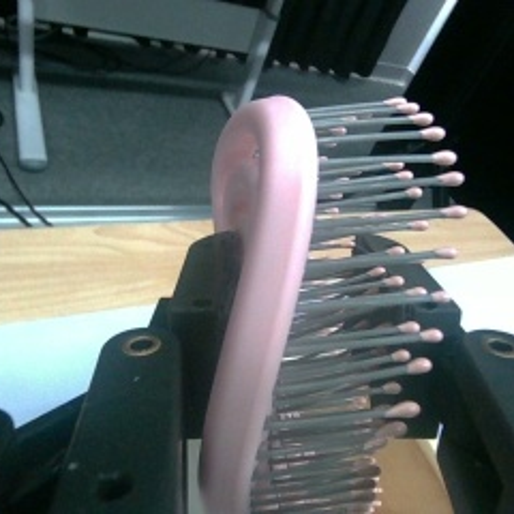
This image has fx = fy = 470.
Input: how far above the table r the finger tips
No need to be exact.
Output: roughly 0.19 meters
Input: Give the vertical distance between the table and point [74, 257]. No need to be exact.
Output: roughly 0.00 meters
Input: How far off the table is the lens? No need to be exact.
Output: roughly 0.26 meters
